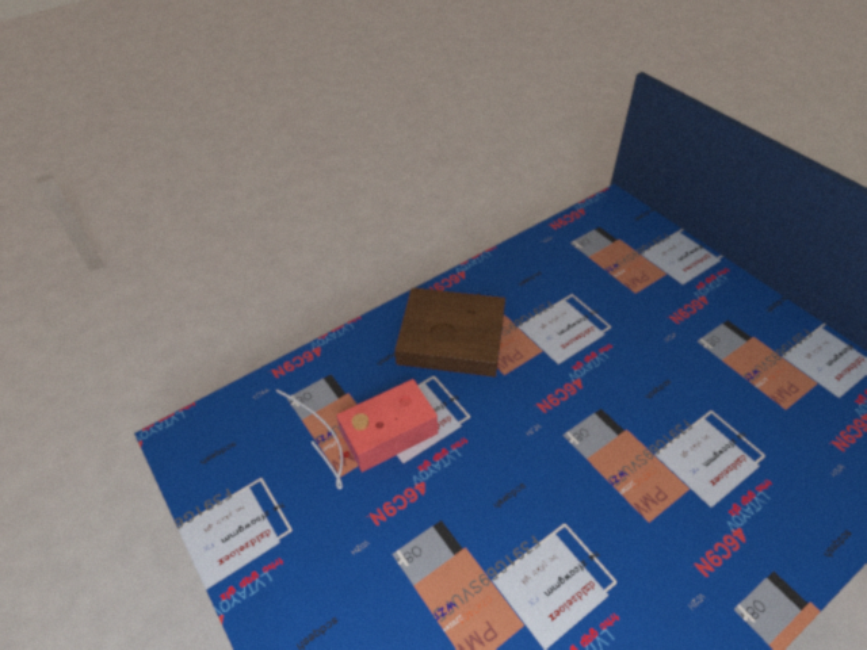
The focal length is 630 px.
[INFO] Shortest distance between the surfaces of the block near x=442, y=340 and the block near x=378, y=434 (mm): 72 mm
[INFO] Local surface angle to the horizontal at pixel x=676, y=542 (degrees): 0°
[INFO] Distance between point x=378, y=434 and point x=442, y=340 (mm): 254 mm
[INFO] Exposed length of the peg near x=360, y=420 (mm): 9 mm
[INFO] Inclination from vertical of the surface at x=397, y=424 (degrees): 90°
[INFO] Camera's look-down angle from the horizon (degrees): 49°
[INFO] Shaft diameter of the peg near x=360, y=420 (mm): 29 mm
